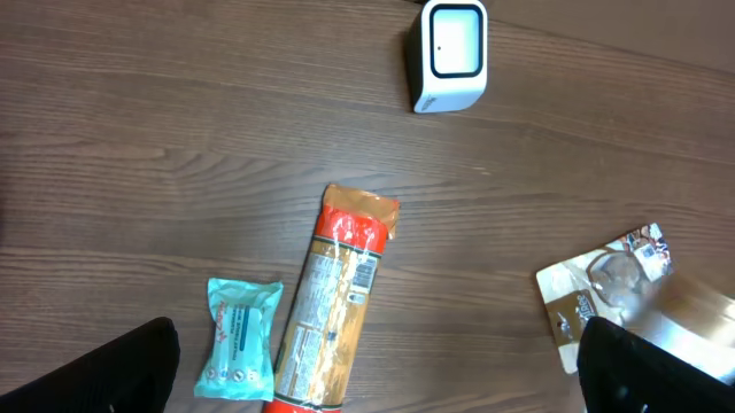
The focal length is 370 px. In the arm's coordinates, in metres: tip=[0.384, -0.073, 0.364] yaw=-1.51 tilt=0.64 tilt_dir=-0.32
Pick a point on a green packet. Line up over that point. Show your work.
Green packet: at (236, 379)
Going straight down, the gripper lands at: (287, 273)
Error right in the picture ≈ -0.051 m
Error up in the picture ≈ -0.113 m
Picture right, in the arm's axes = (cos(yaw), sin(yaw)) = (cos(-1.51), sin(-1.51)) = (0.061, -0.998)
Picture up, in the arm's axes = (-sin(yaw), cos(yaw)) = (0.998, 0.061)
Move = error right * picture right + error up * picture up = -0.051 * (0.061, -0.998) + (-0.113) * (0.998, 0.061) = (-0.116, 0.044) m
Target = tip + move = (0.384, -0.073) + (-0.116, 0.044) = (0.268, -0.029) m
Distance to move = sqrt((-0.116)^2 + 0.044^2) = 0.124 m
Lined up already (within 0.02 m)? 0.124 >= 0.02, so no
